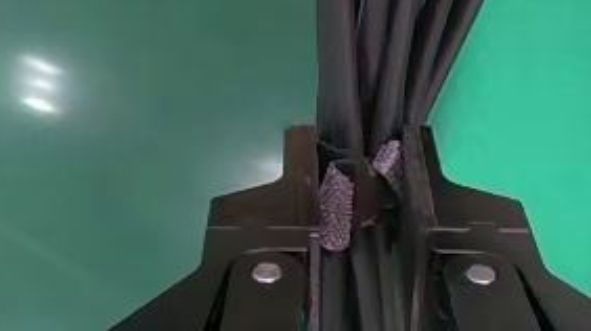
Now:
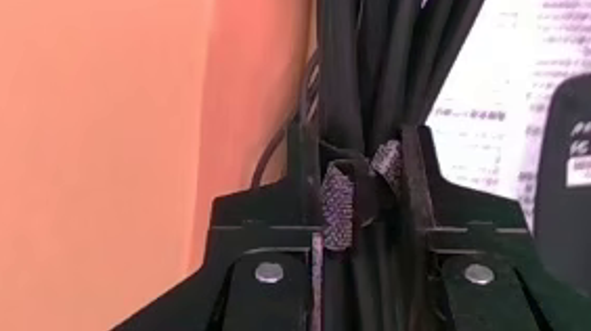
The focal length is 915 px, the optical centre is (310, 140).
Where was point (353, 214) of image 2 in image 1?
moved
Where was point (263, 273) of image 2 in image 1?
on the gripper
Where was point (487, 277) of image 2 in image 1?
on the gripper
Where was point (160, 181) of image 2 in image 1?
out of view
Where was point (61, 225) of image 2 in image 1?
out of view
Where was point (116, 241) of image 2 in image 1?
out of view
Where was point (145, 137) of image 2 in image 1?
out of view
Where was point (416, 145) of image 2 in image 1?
on the gripper
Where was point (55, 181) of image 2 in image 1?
out of view
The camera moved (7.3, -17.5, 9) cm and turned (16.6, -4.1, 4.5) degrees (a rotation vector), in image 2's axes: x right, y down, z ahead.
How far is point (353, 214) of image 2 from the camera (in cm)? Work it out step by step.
Match in image 1: it moved, so can't triangulate
Depth by eye ≈ 15.6 cm
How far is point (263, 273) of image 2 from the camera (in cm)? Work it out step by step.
Match in image 1: it moves with the camera, so can't triangulate
Depth by eye ≈ 12.0 cm
